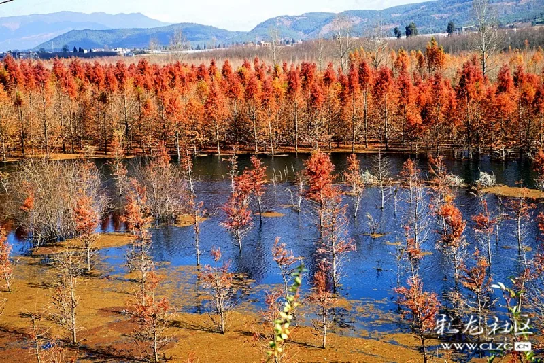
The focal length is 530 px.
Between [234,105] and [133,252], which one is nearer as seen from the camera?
[133,252]

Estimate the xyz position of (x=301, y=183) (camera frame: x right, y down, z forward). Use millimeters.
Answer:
(2509, 144, 44750)

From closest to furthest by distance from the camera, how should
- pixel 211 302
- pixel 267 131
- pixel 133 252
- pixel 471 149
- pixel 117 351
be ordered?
1. pixel 117 351
2. pixel 211 302
3. pixel 133 252
4. pixel 471 149
5. pixel 267 131

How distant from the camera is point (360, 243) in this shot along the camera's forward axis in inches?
1369

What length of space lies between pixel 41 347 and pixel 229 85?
58256 mm

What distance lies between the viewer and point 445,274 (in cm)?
2933

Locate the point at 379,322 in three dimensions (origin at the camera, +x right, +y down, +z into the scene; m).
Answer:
(4.93, 6.50, 24.31)

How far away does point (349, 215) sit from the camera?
134 ft

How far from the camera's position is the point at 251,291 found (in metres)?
28.5

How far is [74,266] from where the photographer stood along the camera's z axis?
29484 millimetres

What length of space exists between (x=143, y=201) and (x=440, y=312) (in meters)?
19.8

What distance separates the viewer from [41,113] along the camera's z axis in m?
73.8

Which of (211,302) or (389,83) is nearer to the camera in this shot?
(211,302)

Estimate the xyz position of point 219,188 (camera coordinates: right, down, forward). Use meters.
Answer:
(-5.17, 0.70, 51.78)

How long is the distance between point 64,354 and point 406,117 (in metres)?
57.7

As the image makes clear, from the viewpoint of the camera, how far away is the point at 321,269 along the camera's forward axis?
30.6 metres

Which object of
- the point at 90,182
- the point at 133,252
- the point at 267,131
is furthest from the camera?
the point at 267,131

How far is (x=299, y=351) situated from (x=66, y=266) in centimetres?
1234

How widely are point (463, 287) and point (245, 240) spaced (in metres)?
15.0

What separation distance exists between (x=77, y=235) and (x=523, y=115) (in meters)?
50.6

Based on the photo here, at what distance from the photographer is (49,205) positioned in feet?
122

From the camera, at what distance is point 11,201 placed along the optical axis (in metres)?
41.7
